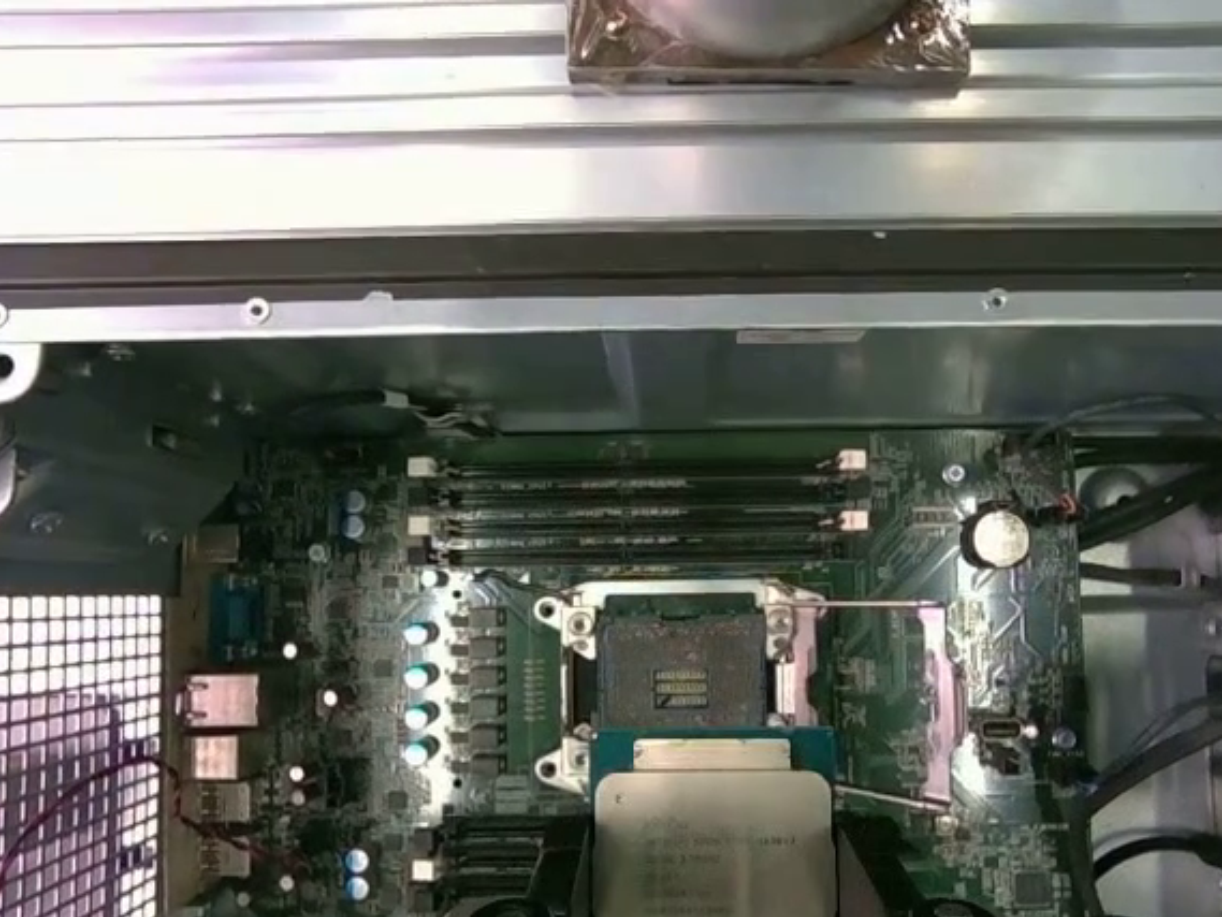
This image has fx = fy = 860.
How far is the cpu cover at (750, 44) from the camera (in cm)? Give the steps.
Actual size ≈ 15.7 cm
Endpoints: (570, 44), (969, 44)
Size in the image = 969 - 570 = 399 px
Distance from the camera = focal length · actual size / size in the image = 860 · 15.7 / 399 = 33.8 cm
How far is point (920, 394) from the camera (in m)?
0.262
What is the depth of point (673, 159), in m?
0.339
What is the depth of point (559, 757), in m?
0.297
